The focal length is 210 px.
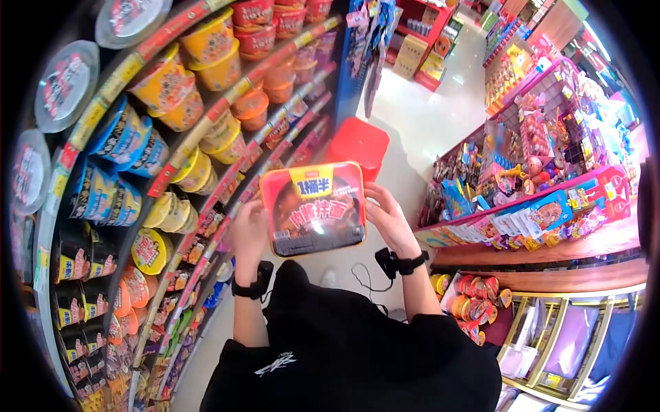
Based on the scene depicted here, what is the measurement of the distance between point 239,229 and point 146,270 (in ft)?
1.510

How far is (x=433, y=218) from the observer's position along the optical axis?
1318mm

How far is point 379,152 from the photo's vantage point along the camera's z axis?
3.711 ft

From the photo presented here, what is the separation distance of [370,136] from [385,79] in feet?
4.649

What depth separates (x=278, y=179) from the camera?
37.6 centimetres

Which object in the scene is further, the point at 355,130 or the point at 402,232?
the point at 355,130

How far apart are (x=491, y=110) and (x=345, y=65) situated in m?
2.103

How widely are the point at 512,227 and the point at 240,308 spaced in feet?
2.917

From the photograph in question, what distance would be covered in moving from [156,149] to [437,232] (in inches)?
52.13

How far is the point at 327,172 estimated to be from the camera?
0.397 meters

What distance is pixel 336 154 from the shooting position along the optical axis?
1041 mm

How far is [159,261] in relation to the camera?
468mm

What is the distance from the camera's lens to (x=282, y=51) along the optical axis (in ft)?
1.598

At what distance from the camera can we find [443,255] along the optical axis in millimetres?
1388

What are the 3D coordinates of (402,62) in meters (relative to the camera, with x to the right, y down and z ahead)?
(0.697, -1.472, 1.652)

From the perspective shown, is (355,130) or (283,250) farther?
(355,130)

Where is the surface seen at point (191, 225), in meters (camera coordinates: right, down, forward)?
(-0.451, 0.048, 0.564)

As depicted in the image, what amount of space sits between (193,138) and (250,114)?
250 mm

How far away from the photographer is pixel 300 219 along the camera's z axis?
0.399 metres

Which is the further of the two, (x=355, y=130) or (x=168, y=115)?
(x=355, y=130)

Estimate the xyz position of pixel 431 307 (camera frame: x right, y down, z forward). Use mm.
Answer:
(204, 202, 371)
